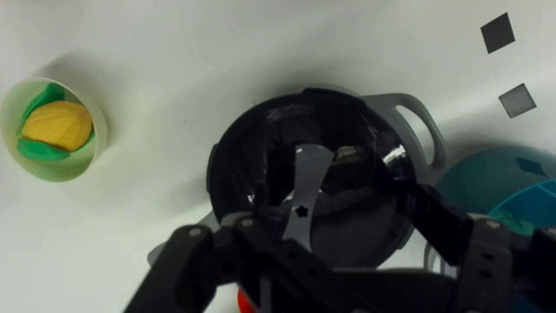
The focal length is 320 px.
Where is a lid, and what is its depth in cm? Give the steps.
Location: (309, 158)
Opposite edges: (225, 133), (399, 204)
Apparent size = √((399 - 225)² + (204 - 133)²) = 188 px
Real size ≈ 9.3 cm
Distance from the camera = focal length · real size / apparent size = 320 · 9.3 / 188 = 15.8 cm
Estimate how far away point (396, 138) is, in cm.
14.8
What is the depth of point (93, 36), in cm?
24.7
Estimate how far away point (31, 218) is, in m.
0.301
